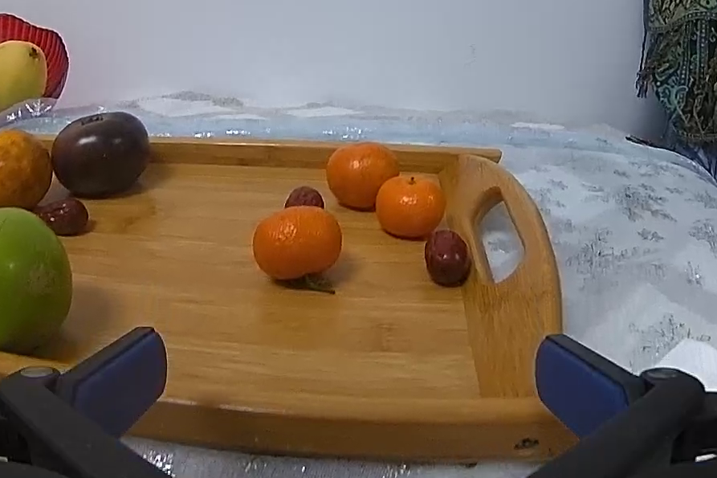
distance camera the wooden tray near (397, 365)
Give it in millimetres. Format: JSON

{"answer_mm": 226}

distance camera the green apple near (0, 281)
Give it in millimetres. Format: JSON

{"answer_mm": 189}

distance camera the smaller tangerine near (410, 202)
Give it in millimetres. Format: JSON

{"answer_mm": 312}

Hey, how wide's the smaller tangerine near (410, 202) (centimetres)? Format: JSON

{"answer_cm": 3.7}

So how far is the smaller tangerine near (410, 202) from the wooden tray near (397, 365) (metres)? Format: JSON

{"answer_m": 0.106}

